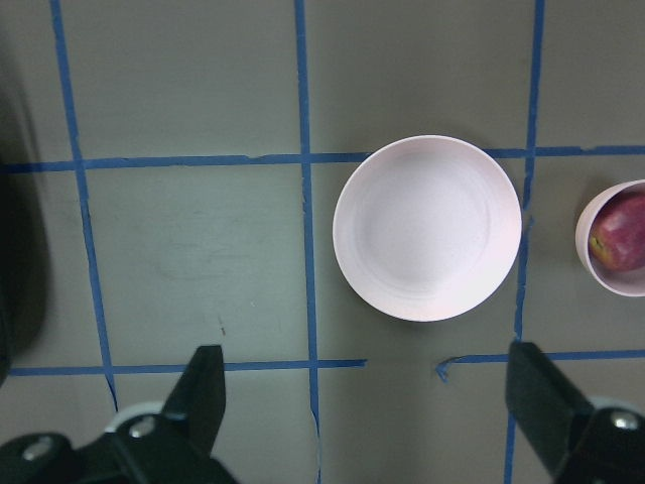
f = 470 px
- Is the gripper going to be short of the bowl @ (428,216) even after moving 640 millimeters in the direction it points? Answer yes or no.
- no
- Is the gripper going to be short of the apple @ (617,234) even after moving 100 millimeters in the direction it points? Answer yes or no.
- yes
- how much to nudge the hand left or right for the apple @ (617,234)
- 10 inches right
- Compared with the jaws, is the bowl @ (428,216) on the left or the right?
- right
